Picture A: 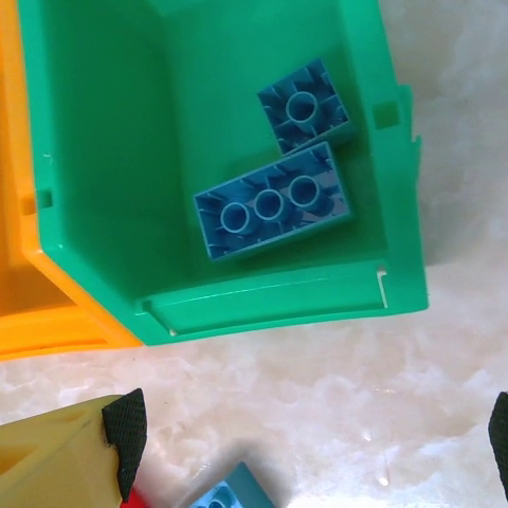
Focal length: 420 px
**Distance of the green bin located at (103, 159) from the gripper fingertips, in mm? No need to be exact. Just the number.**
127

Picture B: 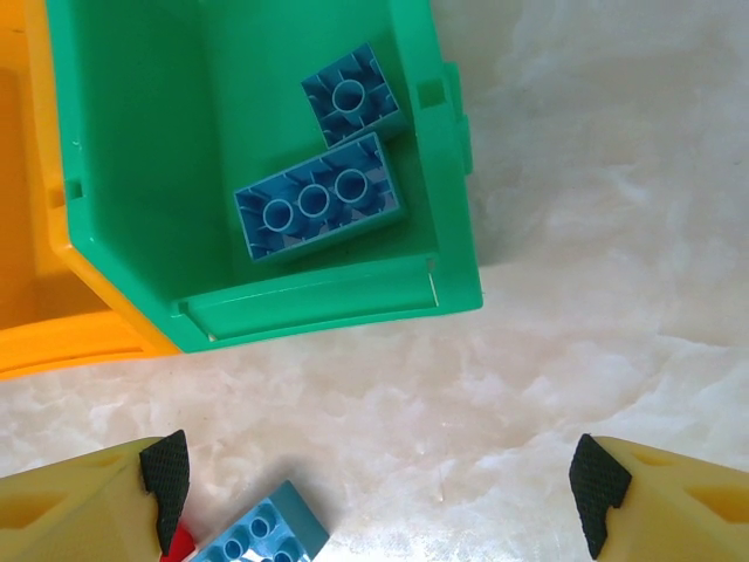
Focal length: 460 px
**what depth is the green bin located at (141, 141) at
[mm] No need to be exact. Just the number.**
168

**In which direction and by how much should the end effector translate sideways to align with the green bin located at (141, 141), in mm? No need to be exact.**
left 86

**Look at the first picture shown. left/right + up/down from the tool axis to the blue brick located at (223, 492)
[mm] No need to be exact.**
left 40 and down 101

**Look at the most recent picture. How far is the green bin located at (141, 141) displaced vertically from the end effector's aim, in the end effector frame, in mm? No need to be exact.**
up 47

